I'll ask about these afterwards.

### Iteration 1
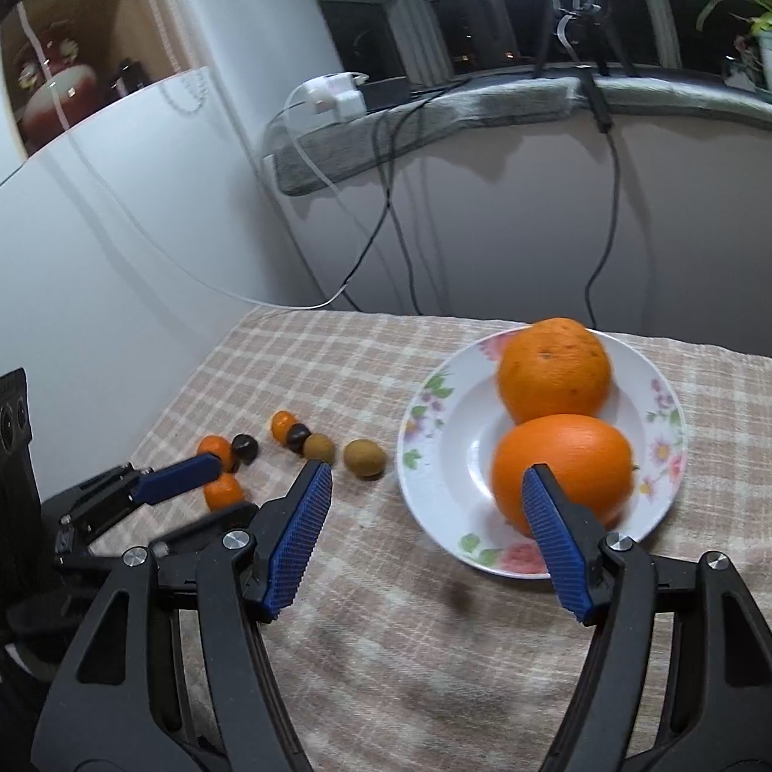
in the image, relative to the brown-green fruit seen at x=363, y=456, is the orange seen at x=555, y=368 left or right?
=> right

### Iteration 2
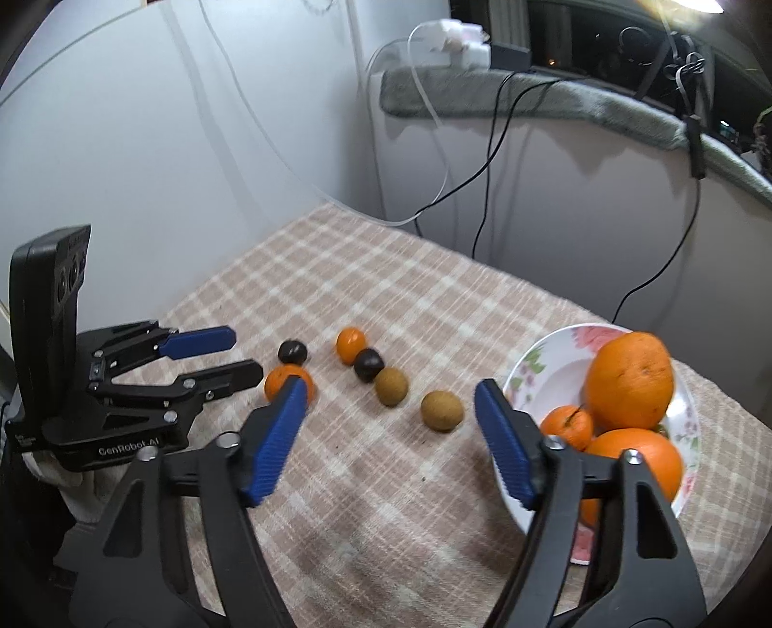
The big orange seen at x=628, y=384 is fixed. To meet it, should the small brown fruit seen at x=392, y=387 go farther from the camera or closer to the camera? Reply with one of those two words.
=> closer
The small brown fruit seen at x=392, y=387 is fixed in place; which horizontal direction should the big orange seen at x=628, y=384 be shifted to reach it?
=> left
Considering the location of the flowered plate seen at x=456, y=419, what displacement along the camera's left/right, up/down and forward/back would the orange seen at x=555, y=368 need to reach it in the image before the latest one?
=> left 5.1 cm / down 3.4 cm / forward 5.3 cm
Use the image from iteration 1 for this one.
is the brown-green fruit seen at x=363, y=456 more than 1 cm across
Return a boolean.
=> true
